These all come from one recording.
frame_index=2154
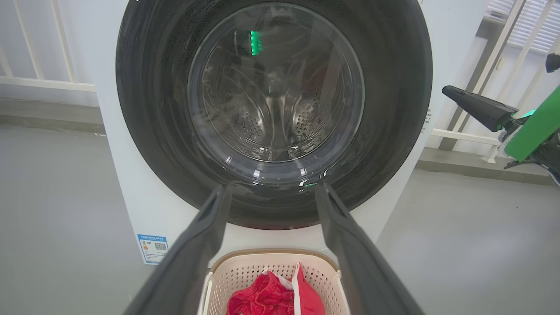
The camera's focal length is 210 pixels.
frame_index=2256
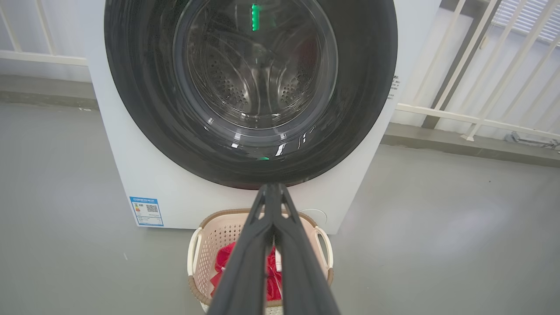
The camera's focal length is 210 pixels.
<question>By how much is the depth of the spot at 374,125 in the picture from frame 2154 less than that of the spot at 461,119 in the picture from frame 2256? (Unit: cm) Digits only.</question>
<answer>99</answer>
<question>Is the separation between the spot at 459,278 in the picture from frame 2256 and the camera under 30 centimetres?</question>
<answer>No</answer>
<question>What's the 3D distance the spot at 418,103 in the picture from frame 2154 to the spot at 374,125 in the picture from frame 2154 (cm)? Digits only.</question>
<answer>7</answer>
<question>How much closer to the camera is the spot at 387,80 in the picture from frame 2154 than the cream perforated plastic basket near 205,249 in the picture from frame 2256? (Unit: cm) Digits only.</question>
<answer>14</answer>
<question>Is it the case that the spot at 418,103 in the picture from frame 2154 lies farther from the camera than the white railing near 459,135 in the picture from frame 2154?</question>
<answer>No</answer>
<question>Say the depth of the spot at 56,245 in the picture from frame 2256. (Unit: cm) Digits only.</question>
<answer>48</answer>
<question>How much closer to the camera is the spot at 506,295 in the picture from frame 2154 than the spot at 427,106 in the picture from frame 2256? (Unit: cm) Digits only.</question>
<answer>68</answer>
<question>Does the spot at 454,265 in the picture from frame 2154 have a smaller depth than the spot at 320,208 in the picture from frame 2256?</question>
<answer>No</answer>
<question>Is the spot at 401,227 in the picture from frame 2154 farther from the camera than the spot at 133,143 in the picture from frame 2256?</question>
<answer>Yes</answer>
